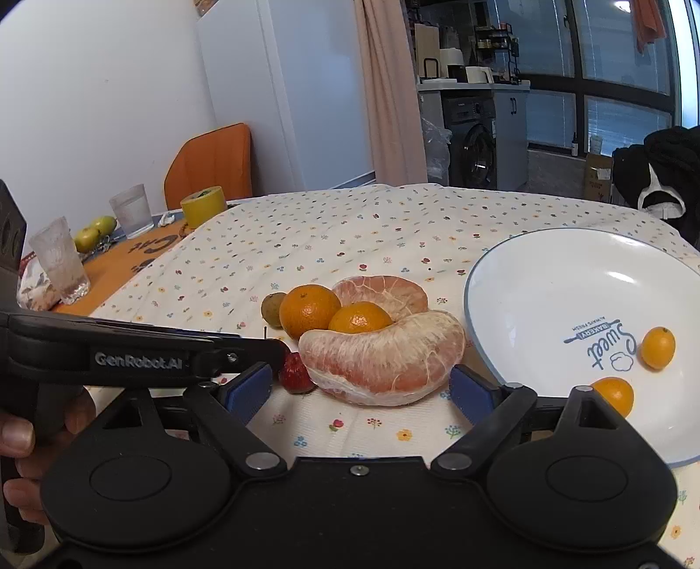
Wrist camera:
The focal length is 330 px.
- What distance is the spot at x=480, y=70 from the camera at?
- The camera is 149.7cm from the spot at x=480, y=70.
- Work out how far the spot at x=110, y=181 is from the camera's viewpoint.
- 92.7cm.
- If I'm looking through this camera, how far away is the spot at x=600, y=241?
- The spot at x=600, y=241 sits about 21.2cm away.
